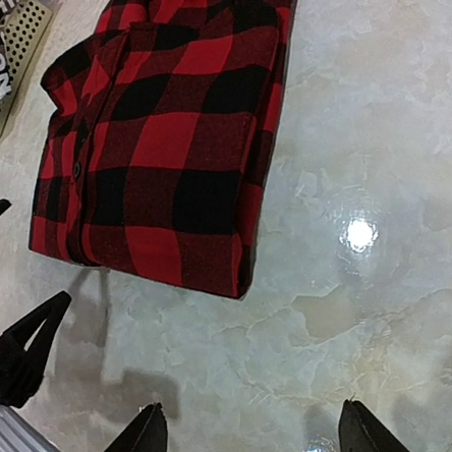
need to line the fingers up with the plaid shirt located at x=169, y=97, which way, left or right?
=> left
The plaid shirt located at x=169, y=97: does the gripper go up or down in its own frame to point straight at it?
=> up
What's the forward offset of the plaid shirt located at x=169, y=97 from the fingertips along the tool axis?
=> around 7.4 in
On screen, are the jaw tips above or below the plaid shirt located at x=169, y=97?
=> below
